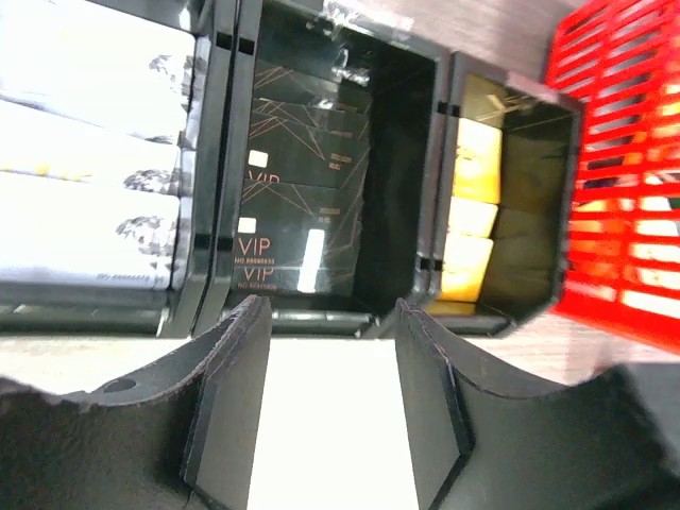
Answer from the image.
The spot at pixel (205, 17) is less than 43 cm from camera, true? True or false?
true

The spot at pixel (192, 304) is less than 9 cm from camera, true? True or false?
false

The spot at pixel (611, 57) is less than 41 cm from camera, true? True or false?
true

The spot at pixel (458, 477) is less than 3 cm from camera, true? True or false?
false

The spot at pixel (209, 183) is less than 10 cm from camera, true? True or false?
false

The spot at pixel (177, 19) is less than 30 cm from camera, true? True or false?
true

